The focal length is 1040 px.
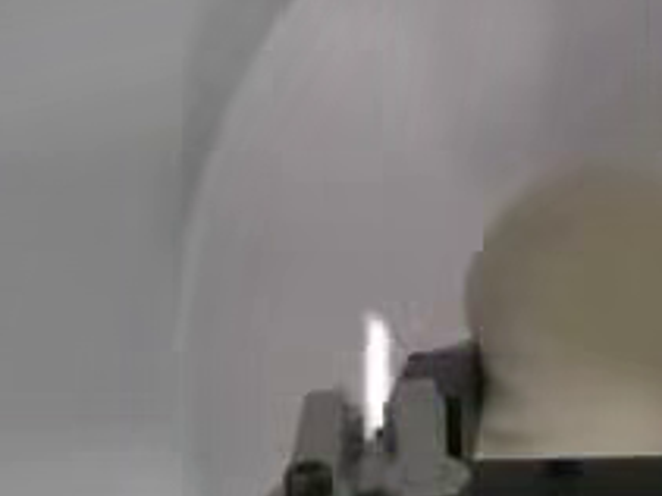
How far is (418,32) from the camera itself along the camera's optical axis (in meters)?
0.269

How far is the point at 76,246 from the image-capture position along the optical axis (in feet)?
0.985

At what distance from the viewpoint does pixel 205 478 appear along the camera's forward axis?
290 mm

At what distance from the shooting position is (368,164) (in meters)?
0.276

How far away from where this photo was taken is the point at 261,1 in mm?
288

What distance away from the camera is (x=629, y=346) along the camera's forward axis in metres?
0.208

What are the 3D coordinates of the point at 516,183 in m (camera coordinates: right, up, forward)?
(0.049, 0.017, 0.276)

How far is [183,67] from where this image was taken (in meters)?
0.293

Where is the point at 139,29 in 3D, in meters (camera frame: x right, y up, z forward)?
(-0.050, 0.059, 0.294)

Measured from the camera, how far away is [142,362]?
0.300 m

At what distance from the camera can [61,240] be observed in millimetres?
301

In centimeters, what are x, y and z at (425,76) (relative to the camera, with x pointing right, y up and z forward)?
(2.5, 4.5, 27.1)

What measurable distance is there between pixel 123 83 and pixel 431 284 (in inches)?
3.87

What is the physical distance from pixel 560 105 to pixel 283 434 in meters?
0.113

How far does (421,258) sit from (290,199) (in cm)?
3.8

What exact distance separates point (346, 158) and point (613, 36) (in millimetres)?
78

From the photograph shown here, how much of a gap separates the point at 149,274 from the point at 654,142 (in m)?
0.140

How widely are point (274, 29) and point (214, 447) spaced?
108 millimetres
